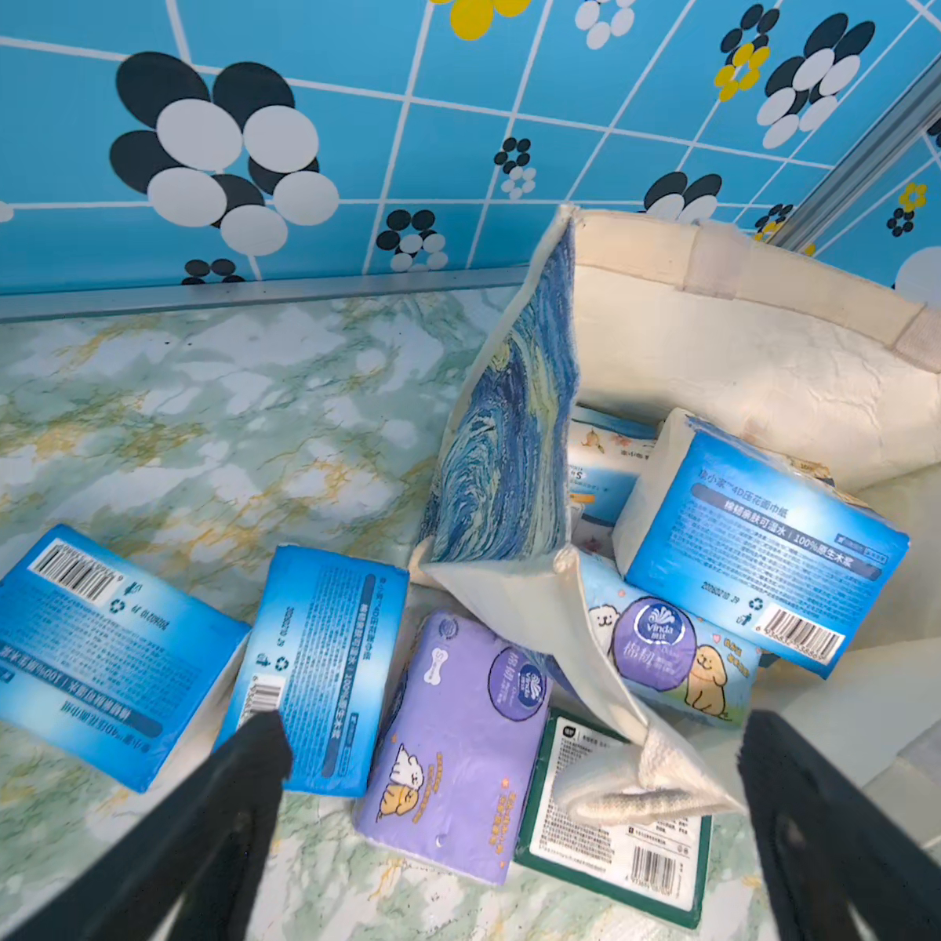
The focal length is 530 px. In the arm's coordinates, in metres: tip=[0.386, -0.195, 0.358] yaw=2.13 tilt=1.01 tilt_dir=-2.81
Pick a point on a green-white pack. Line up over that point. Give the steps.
Green-white pack: pixel (615, 839)
Spot straight below the gripper: (354, 750)
Offset right in the image ≈ 0.181 m
Offset up in the image ≈ -0.051 m
Image right, in the arm's axes = (cos(yaw), sin(yaw)) = (cos(2.13), sin(2.13)) = (-0.531, 0.848)
Image up, in the arm's axes = (-sin(yaw), cos(yaw)) = (-0.848, -0.531)
Move = offset right · image right + offset up · image up = 0.181 · (-0.531, 0.848) + (-0.051) · (-0.848, -0.531) = (-0.053, 0.181) m
New position = tip + move = (0.386, -0.195) + (-0.053, 0.181) = (0.333, -0.014) m
Distance to move = √((-0.053)² + 0.181²) = 0.189 m
Lined up to begin with (within 0.02 m)? 0.189 ≥ 0.02, so no
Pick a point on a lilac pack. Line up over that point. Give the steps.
Lilac pack: pixel (452, 749)
Spot straight below the gripper: (354, 750)
Offset right in the image ≈ 0.064 m
Offset up in the image ≈ 0.000 m
Image right, in the arm's axes = (cos(yaw), sin(yaw)) = (cos(2.13), sin(2.13)) = (-0.531, 0.848)
Image up, in the arm's axes = (-sin(yaw), cos(yaw)) = (-0.848, -0.531)
Move = offset right · image right + offset up · image up = 0.064 · (-0.531, 0.848) + 0.000 · (-0.848, -0.531) = (-0.034, 0.054) m
New position = tip + move = (0.386, -0.195) + (-0.034, 0.054) = (0.352, -0.141) m
Distance to move = √((-0.034)² + 0.054²) = 0.064 m
Lined up to begin with (within 0.02 m)? 0.064 ≥ 0.02, so no
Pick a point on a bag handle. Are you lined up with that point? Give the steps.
Bag handle: pixel (622, 781)
Spot straight below the gripper: (354, 750)
Offset right in the image ≈ 0.093 m
Offset up in the image ≈ -0.012 m
Image right, in the arm's axes = (cos(yaw), sin(yaw)) = (cos(2.13), sin(2.13)) = (-0.531, 0.848)
Image up, in the arm's axes = (-sin(yaw), cos(yaw)) = (-0.848, -0.531)
Move = offset right · image right + offset up · image up = 0.093 · (-0.531, 0.848) + (-0.012) · (-0.848, -0.531) = (-0.039, 0.085) m
New position = tip + move = (0.386, -0.195) + (-0.039, 0.085) = (0.347, -0.110) m
Distance to move = √((-0.039)² + 0.085²) = 0.094 m
Lined up (within 0.02 m)? 0.094 ≥ 0.02, so no
